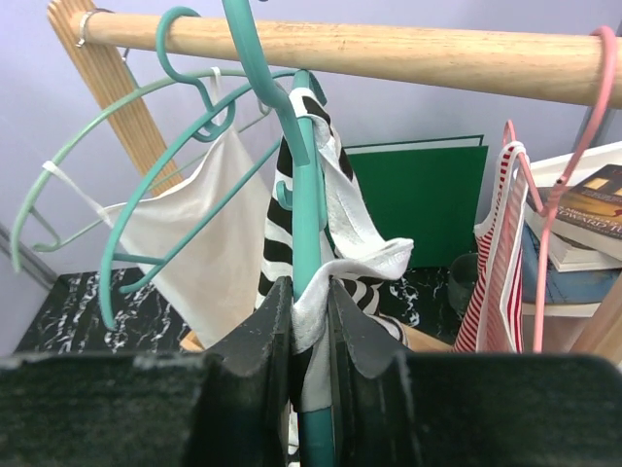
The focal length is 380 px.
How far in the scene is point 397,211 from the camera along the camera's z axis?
2.285ft

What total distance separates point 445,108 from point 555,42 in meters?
0.481

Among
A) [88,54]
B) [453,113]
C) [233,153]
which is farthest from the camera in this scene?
[453,113]

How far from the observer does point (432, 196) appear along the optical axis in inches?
26.09

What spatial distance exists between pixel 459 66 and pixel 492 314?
0.237 meters

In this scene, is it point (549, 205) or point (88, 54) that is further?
point (88, 54)

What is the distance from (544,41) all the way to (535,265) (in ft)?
1.062

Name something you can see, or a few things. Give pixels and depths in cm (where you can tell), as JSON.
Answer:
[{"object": "green board", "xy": [429, 195], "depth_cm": 66.2}, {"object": "wooden rail", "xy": [389, 54], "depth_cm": 20.3}, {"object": "red-and-white garment", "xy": [491, 263], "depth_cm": 36.6}, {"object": "pink hanger", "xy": [571, 164]}]

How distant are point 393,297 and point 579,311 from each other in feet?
1.271

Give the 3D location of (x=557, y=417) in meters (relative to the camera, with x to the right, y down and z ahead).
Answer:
(0.019, 0.014, 0.030)

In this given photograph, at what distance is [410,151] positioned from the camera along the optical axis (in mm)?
608

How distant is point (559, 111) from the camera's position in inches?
24.28

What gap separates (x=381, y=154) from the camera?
617 millimetres

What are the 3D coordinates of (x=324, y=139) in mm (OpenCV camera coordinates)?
(4, -44, 171)

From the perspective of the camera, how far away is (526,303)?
0.397 m

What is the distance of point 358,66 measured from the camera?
218 millimetres

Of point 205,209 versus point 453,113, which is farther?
point 453,113

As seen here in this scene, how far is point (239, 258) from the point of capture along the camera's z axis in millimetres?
643
